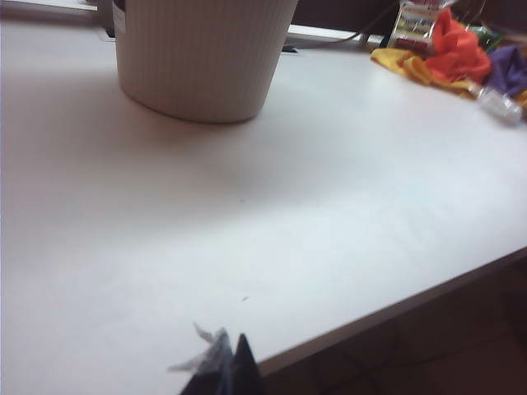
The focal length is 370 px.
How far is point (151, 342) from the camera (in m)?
0.222
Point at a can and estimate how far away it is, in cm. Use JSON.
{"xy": [198, 58], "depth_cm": 39.1}
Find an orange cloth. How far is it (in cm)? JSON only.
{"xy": [456, 51], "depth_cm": 84.7}
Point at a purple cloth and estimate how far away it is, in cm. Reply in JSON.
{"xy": [510, 70], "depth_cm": 87.1}
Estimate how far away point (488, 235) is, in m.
0.402
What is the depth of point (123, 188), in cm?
32.1
